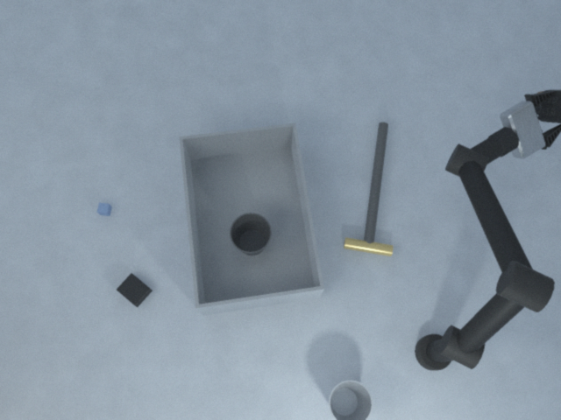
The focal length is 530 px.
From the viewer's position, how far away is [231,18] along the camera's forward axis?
141.5 cm

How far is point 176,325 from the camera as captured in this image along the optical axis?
1163 millimetres

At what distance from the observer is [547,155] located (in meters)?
1.302

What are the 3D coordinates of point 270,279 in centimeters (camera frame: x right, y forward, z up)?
(-2.3, 119.4, -15.7)

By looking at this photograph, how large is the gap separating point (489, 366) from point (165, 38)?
3.695 feet

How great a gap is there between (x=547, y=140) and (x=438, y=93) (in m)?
0.368

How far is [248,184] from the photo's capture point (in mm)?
1265

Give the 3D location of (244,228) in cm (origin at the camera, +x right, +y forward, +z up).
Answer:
(-8.3, 120.7, -4.3)

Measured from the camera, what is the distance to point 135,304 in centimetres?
115.1

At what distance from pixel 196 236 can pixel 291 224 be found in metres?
0.219

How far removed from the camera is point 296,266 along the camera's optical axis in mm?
1204

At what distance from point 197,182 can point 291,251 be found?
279 mm

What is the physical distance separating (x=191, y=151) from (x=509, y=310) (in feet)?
2.508

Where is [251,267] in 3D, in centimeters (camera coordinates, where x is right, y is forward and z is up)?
(-6.7, 120.2, -13.0)

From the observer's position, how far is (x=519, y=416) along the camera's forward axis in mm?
1110

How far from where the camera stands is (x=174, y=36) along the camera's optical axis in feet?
4.576

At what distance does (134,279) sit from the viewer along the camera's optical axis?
1.168 m

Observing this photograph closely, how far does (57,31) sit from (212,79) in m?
0.426
